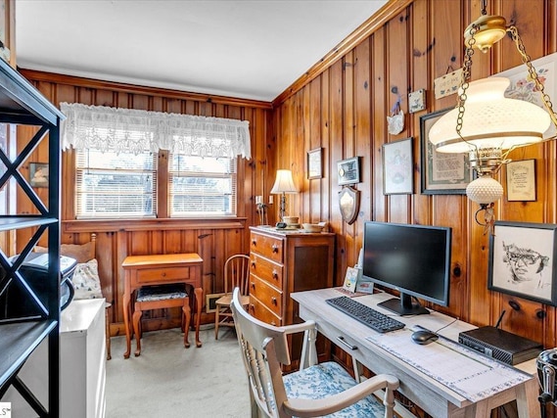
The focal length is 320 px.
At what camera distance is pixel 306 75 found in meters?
3.02

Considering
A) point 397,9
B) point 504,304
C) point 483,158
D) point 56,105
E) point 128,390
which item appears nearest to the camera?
point 483,158

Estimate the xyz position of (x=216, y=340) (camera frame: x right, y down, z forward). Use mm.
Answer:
(-620, 1320, 3165)

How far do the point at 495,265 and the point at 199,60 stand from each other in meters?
2.66

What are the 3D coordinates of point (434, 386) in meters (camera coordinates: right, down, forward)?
(0.52, 0.59, 1.05)

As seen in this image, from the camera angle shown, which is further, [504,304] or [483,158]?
[504,304]

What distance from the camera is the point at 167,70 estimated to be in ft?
9.82

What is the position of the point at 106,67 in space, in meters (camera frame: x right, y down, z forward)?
(-1.59, -1.31, 2.90)

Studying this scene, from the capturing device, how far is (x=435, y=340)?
135cm

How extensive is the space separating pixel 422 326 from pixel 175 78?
10.00 ft

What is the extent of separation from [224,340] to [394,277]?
2.07 meters

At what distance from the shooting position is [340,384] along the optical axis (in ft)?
5.05

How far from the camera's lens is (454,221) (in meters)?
1.63

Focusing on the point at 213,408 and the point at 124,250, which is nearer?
the point at 213,408

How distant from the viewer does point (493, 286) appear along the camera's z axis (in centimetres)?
142

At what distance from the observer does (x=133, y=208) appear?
3359 millimetres

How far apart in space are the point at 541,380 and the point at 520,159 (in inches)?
33.9

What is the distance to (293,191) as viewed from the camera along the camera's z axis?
307cm

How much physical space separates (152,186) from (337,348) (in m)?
2.47

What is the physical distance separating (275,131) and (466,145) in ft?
9.39

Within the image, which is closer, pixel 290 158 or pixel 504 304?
pixel 504 304

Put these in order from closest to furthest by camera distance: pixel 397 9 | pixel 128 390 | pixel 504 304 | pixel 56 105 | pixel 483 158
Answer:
pixel 483 158 → pixel 504 304 → pixel 397 9 → pixel 128 390 → pixel 56 105

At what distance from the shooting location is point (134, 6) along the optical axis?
200 cm
